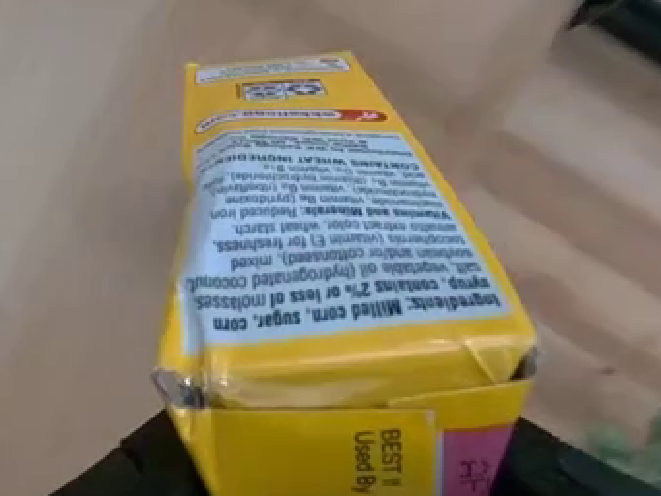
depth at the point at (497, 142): 13.5 inches
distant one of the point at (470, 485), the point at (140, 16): the point at (140, 16)
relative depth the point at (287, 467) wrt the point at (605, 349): -11.5 inches
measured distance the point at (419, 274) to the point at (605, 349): 12.7 inches
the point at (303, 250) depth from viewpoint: 2.9 inches
